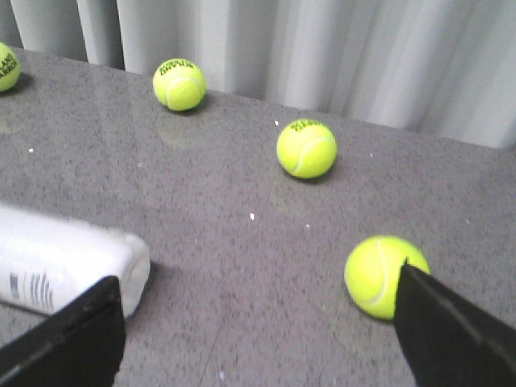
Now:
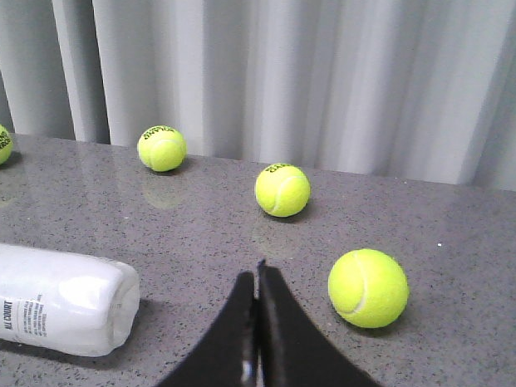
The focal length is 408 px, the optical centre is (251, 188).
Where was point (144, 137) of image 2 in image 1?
[160, 72]
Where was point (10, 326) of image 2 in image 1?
[17, 296]
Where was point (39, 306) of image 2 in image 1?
[46, 280]
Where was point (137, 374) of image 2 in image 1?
[145, 344]
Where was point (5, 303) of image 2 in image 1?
[11, 275]
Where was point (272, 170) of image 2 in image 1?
[297, 128]
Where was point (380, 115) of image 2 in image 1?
[426, 65]
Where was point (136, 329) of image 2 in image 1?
[146, 296]
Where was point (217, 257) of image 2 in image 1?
[231, 219]
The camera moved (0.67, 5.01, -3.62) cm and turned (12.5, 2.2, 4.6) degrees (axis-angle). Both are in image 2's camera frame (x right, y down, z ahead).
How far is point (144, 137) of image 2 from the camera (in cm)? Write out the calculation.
Same point in image 1: (160, 72)
Lens distortion: small
Without the rotation = (160, 72) rotated by (-12.5, -2.2, -4.6) degrees = (142, 171)
Parallax in y = 171 - 137 = 34 px
Pixels from centre = 171 - 188 = -17 px
Depth = (focal length × move down - pixels from centre × move ahead) / parallax = (408 × 5.01 - (-17) × (-3.62)) / 34 = (2044.08 - 61.54) / 34 = 1982.54 / 34 = 58.3 cm
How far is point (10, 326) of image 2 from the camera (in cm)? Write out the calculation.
Same point in image 1: (17, 296)
Lens distortion: small
Without the rotation = (17, 296) rotated by (-12.5, -2.2, -4.6) degrees = (-14, 425)
Parallax in y = 425 - 326 = 99 px
Pixels from centre = 425 - 188 = 237 px
Depth = (focal length × move down - pixels from centre × move ahead) / parallax = (408 × 5.01 - 237 × (-3.62)) / 99 = (2044.08 - (-857.94)) / 99 = 2902.02 / 99 = 29.3 cm
